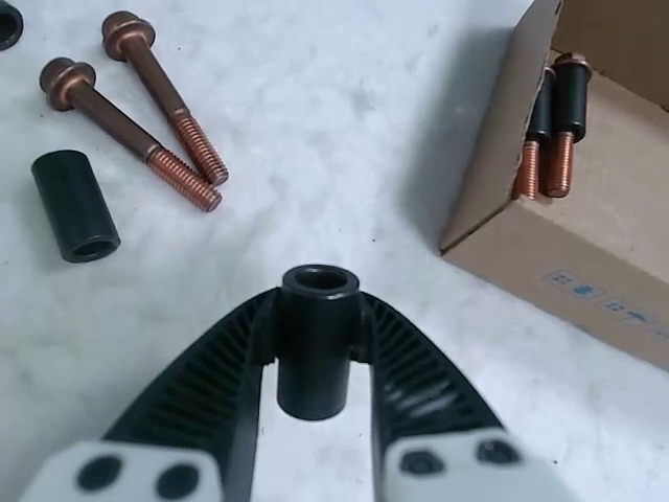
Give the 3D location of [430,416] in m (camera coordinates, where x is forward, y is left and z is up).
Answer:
(0.088, -0.019, -0.032)

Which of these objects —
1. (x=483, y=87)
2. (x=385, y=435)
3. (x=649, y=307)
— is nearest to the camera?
(x=385, y=435)

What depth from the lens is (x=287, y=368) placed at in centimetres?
11.9

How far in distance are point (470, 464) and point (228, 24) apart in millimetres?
201

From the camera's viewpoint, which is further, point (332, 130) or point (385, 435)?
point (332, 130)

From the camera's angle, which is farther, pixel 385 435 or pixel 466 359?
pixel 466 359

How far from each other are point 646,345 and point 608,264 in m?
0.048

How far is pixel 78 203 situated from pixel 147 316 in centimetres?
4.1

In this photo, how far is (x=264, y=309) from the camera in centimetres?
11.7

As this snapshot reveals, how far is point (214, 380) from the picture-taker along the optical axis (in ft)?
0.315

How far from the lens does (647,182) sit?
0.205 meters

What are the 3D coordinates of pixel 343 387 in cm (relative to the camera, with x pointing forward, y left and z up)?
(12.2, -0.4, -3.6)

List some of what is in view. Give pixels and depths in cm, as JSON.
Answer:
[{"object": "sleeve", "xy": [316, 346], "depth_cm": 11.4}, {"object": "cardboard box", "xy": [544, 252], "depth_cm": 14.3}]

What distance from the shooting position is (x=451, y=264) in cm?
17.2

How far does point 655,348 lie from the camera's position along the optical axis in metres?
0.161

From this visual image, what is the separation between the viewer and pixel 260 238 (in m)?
0.169

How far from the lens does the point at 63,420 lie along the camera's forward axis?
0.444 feet

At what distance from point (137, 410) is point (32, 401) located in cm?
7.1
